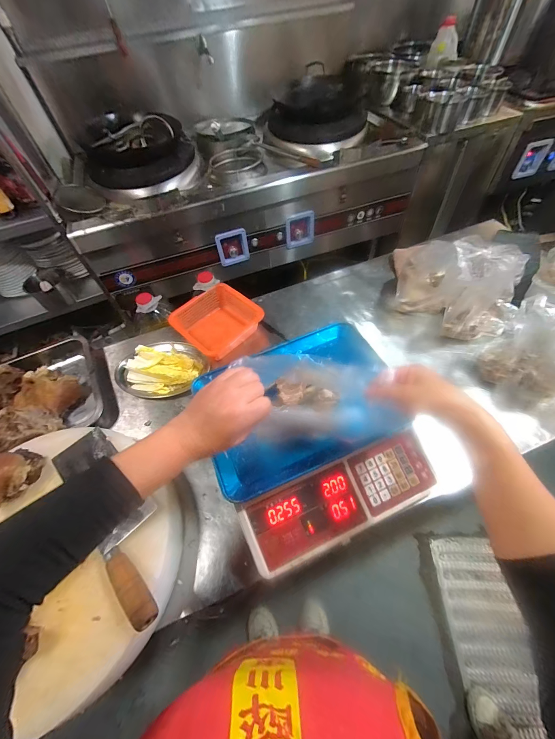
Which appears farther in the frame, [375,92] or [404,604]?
[375,92]

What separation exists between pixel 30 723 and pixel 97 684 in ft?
0.227

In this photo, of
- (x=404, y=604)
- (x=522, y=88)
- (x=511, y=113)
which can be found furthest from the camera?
(x=522, y=88)

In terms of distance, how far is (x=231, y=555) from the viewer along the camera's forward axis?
46.7 cm

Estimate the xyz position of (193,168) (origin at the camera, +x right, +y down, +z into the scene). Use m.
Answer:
(-0.390, -0.929, 1.355)

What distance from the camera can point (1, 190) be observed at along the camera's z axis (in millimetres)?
1118

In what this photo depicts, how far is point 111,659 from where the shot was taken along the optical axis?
355mm

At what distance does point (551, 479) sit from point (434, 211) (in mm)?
1675

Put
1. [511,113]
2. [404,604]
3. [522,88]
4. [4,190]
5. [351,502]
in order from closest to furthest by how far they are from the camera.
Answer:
[351,502], [404,604], [4,190], [511,113], [522,88]

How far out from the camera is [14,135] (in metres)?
1.236

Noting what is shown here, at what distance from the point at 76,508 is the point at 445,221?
219.5 cm

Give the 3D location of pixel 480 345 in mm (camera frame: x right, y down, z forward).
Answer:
(456, -53, 660)

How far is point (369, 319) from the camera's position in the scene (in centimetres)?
77.1

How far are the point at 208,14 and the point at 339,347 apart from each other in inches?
79.04

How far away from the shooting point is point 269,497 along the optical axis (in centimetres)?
44.2

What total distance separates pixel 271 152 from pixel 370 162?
542 millimetres

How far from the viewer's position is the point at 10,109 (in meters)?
1.177

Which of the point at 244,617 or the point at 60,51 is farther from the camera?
the point at 60,51

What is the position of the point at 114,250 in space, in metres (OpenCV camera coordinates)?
(-0.684, -0.501, 1.234)

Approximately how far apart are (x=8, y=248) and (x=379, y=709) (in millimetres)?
1753

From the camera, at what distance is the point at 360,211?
1.496 metres

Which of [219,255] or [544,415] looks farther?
[219,255]

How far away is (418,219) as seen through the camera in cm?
177.0
